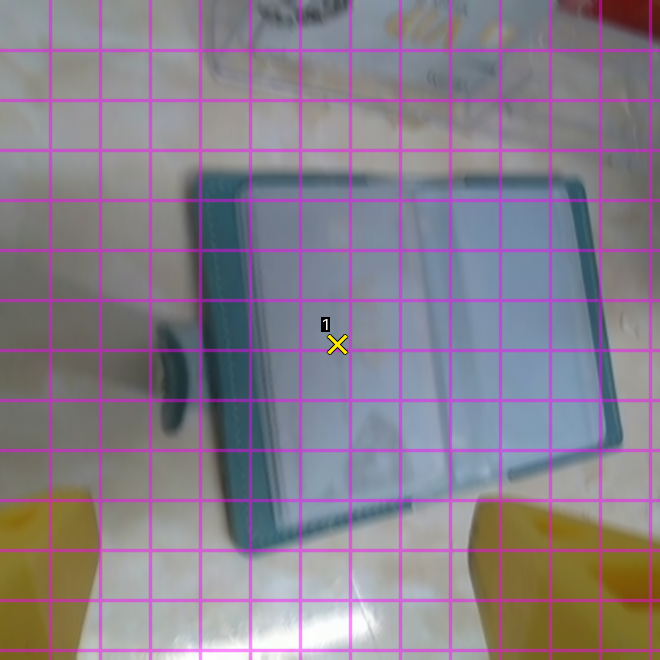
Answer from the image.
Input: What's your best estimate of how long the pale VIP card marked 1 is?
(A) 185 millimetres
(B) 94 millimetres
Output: (B) 94 millimetres
